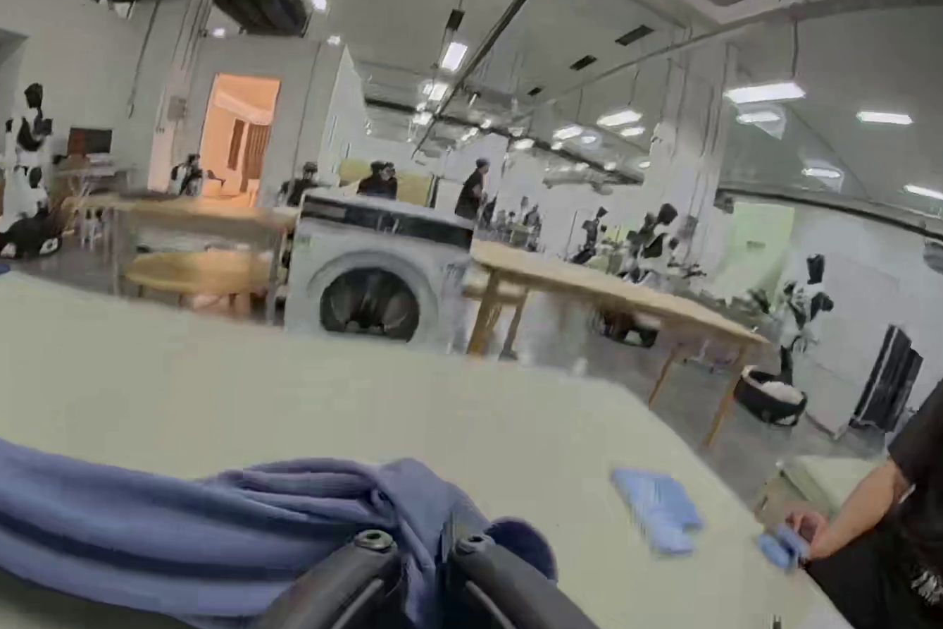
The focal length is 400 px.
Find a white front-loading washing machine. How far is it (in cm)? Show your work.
Position in the image: (378, 269)
Opposite edges: (291, 257), (462, 281)
Span in pixels = √((462 − 291)² + (281 − 257)²) = 173 px
Real span ≈ 57.2 cm
Depth = focal length × real span ÷ span in pixels = 400 × 57.2 ÷ 173 = 132.3 cm
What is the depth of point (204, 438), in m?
0.438
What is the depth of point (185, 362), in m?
0.596
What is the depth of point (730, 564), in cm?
38.7
